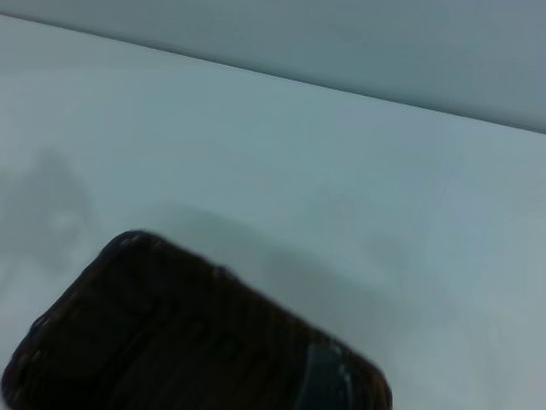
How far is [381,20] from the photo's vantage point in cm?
65.5

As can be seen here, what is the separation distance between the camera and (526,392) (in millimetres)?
574

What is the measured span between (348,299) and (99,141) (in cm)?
38.3

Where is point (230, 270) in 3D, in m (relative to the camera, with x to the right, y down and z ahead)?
(-0.048, 0.074, 0.679)

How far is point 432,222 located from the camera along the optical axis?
0.661 m

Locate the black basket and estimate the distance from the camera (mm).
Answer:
(153, 364), 612 mm

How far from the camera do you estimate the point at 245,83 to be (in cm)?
78.6

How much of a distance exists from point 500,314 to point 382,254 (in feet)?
0.431

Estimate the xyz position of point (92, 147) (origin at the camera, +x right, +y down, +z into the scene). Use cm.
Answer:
(-23.2, -7.4, 78.3)

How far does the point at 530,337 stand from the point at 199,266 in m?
0.329

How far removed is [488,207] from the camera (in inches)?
25.88

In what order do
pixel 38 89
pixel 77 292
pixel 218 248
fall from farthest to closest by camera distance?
pixel 38 89 → pixel 218 248 → pixel 77 292

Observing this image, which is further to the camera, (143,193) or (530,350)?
(143,193)

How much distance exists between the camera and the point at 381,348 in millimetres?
614

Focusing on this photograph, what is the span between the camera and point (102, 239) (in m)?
0.722

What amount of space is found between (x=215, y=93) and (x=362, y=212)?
0.257 meters

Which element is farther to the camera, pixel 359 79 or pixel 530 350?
pixel 359 79

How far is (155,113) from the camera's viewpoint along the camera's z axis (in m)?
0.789
